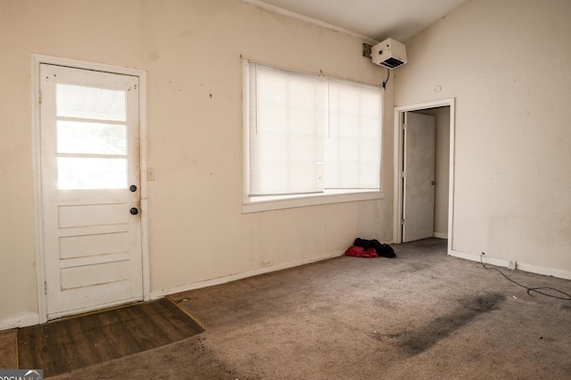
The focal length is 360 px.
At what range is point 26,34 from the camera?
2877 mm

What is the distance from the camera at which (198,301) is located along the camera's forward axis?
11.4 feet

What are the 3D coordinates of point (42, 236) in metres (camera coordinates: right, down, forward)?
(-2.04, 0.39, 3.00)

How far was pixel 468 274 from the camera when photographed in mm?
4309

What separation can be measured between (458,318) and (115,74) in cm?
372

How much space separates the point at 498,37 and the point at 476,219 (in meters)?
2.37

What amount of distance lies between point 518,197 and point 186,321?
413 centimetres

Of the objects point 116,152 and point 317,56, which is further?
point 317,56

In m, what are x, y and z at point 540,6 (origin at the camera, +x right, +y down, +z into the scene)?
(2.99, -2.16, 4.20)

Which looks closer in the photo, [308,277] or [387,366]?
[387,366]

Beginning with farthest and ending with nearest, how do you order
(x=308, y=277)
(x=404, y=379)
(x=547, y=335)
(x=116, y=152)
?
(x=308, y=277)
(x=116, y=152)
(x=547, y=335)
(x=404, y=379)

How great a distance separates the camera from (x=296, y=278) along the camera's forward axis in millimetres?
4140

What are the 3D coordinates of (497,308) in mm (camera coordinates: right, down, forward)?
(1926, 1083, 3265)

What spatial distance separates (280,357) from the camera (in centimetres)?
244

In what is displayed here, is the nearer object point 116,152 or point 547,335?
point 547,335

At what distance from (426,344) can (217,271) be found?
225cm

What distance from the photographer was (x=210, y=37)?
3.80 metres

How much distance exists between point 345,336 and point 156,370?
1362mm

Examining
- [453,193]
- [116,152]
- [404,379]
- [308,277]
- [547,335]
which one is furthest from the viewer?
[453,193]

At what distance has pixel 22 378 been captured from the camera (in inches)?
73.2

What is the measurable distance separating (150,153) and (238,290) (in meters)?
1.66

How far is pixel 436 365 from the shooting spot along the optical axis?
2329 millimetres

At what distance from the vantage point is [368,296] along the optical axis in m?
3.57
